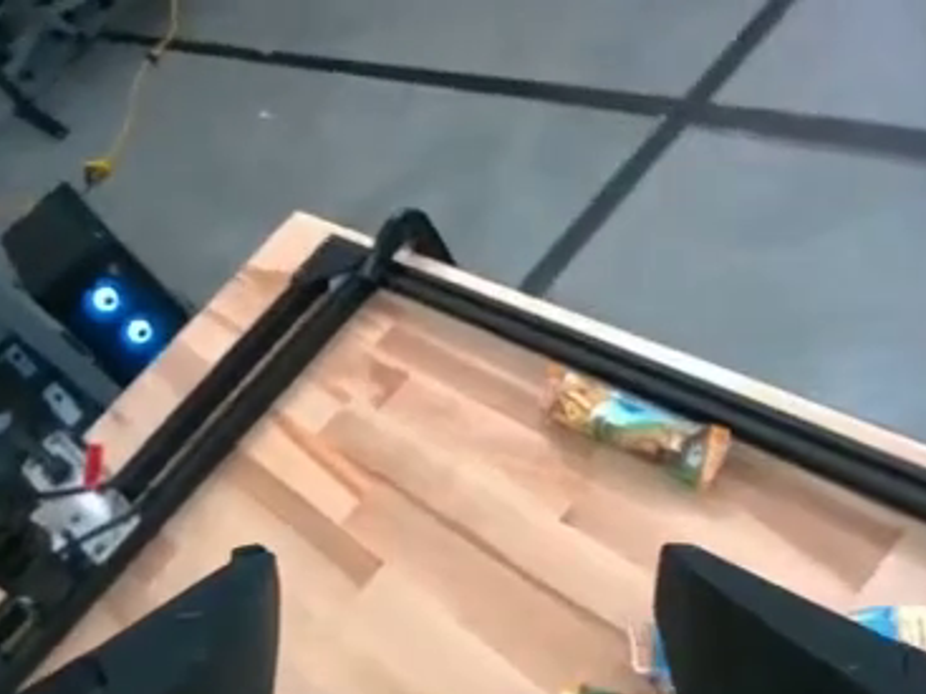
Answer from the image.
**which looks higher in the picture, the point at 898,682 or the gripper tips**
The gripper tips

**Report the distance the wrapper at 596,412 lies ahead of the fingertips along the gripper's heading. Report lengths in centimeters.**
39.2 cm

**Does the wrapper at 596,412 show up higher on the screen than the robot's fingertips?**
Yes

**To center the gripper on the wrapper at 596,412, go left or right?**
Right

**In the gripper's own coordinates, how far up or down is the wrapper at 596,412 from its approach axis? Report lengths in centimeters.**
Down 10.5 cm

